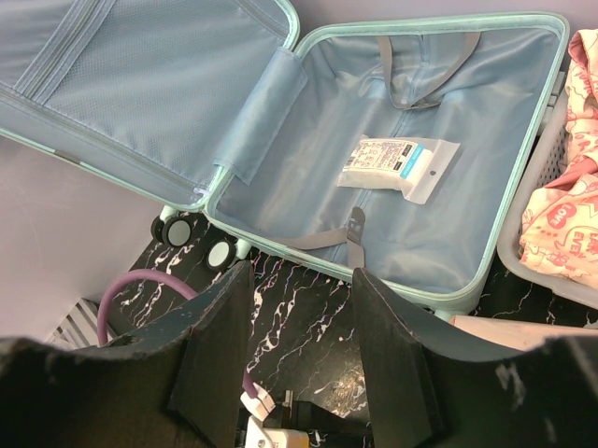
the white packet depth along approach from the fingertips (m): 0.317
left/right shift for the white packet (m): right 0.151
